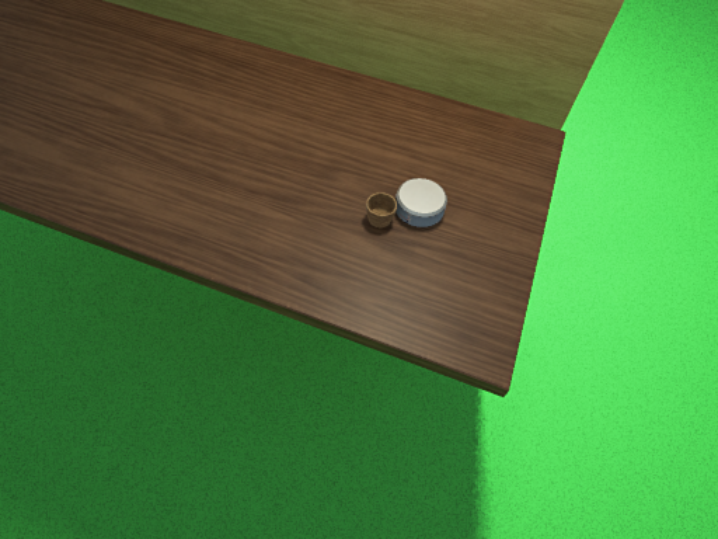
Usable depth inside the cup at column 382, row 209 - 3.0 centimeters
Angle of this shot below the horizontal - 56 deg
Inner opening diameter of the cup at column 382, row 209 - 4.5 centimeters
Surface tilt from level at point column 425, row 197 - 0 deg
